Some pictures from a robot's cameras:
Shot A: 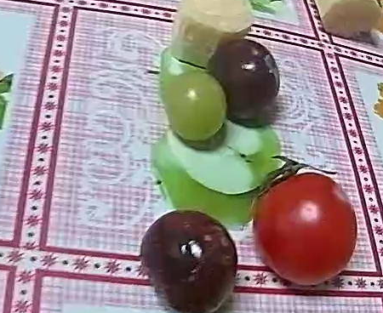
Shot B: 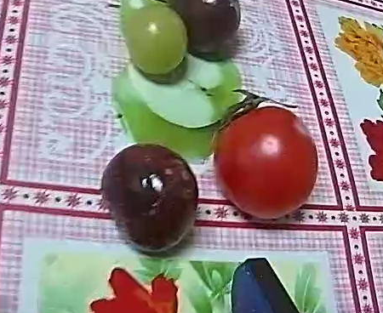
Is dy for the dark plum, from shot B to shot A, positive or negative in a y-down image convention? positive
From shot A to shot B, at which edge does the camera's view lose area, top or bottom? top
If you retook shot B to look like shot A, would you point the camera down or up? up
